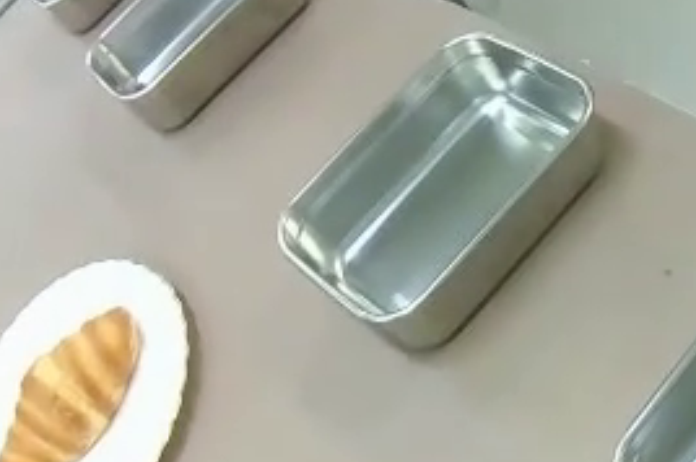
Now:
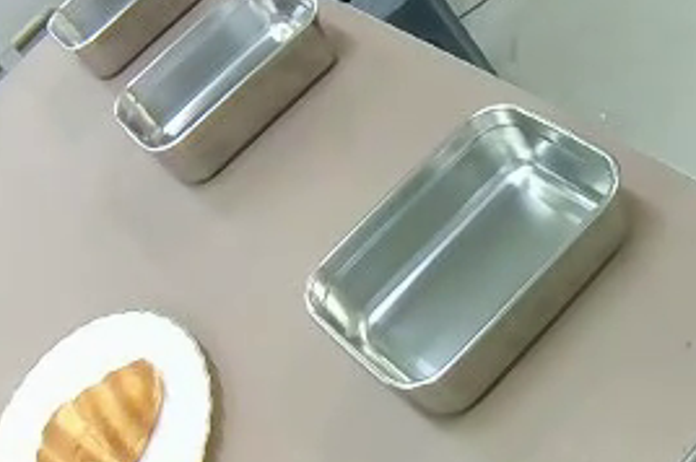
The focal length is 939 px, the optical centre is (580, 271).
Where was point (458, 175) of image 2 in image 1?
[431, 107]
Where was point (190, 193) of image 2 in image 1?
[163, 140]
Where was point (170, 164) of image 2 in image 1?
[142, 112]
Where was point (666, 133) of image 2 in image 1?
[650, 76]
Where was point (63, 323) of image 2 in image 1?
[41, 277]
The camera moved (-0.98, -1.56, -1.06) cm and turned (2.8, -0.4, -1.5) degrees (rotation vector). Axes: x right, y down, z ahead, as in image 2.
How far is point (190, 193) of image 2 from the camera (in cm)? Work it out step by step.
Same point in image 1: (163, 140)
Lens distortion: too large to triangulate
Depth: about 72.1 cm
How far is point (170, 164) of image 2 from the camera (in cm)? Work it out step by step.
Same point in image 1: (142, 112)
Lens distortion: too large to triangulate
Depth: about 70.2 cm
